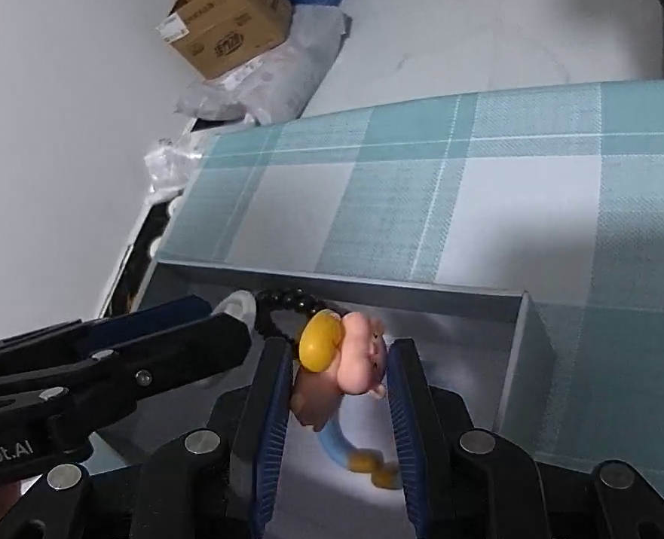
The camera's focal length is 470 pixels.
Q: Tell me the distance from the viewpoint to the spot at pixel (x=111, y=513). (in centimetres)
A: 6.6 centimetres.
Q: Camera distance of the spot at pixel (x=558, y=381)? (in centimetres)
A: 15.9 centimetres.
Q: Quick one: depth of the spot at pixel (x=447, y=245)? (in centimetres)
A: 21.5 centimetres.
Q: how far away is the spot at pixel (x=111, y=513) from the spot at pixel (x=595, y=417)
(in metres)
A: 0.155 metres.
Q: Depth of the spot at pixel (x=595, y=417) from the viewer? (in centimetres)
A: 14.4 centimetres.
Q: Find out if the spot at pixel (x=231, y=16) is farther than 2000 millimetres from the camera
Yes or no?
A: No.
